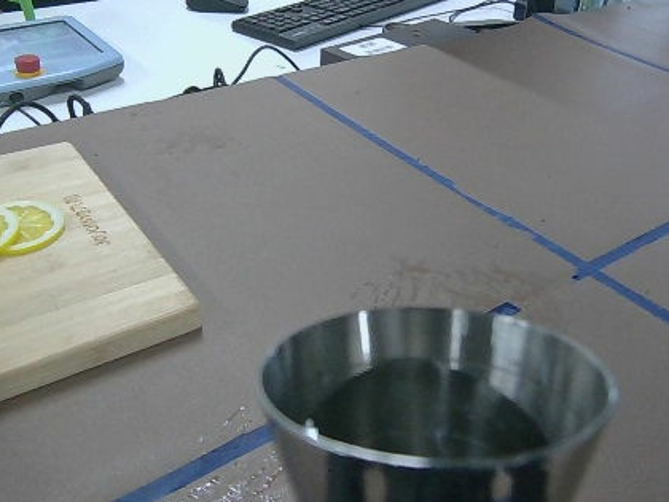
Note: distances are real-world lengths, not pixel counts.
Q: Find the distance between the spot at pixel (389,163) and the spot at pixel (507,0).
A: approximately 90.9 cm
Q: Verify: the spot at pixel (588,62) has smaller depth from the camera than the spot at pixel (325,169).
A: no
Q: quick q: the spot at pixel (273,335) farther from cam than the spot at pixel (507,0)?
A: no
Q: Kindly provide the distance between the spot at pixel (325,169) and the spot at pixel (588,62).
A: approximately 40.9 cm
Q: Which is further into the scene, the spot at pixel (558,96) or the spot at pixel (389,163)?
A: the spot at pixel (558,96)
